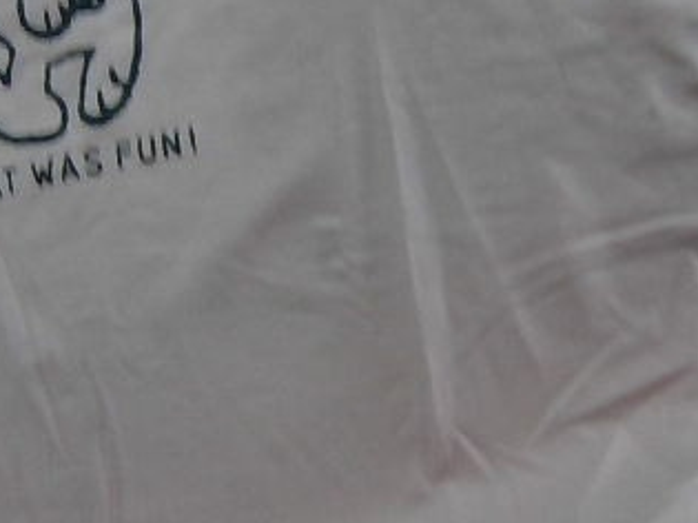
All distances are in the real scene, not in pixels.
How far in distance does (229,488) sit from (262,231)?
0.089 meters

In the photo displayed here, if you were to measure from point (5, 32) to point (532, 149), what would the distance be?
0.208 m

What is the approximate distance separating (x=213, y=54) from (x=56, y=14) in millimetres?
68

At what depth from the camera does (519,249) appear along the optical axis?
1.068ft

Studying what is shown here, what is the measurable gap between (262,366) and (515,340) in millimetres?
89

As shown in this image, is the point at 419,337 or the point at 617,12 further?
the point at 419,337

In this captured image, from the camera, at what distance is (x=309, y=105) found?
35.2cm

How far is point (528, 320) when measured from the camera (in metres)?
0.324

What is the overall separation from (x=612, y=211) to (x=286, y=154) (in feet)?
0.370

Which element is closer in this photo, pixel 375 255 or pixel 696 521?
pixel 696 521

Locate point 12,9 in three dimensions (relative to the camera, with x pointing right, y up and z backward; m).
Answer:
(-0.127, 0.095, -0.394)

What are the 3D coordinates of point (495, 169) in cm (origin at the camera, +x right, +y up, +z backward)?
(4.7, 3.0, -32.9)

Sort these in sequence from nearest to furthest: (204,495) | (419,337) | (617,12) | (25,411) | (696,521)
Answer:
1. (696,521)
2. (617,12)
3. (419,337)
4. (204,495)
5. (25,411)

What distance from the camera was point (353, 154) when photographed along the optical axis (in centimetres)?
34.6

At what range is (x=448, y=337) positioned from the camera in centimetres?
33.3

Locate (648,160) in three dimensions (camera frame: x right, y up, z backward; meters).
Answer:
(0.093, 0.031, -0.312)

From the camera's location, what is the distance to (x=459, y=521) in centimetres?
32.6

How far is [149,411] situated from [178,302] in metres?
0.040

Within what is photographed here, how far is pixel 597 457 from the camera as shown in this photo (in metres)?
0.314

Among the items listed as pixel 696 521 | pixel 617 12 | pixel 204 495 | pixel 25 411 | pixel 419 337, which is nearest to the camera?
pixel 696 521

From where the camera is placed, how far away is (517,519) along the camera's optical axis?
0.317m

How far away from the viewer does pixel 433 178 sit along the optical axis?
0.336m

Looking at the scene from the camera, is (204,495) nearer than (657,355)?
No
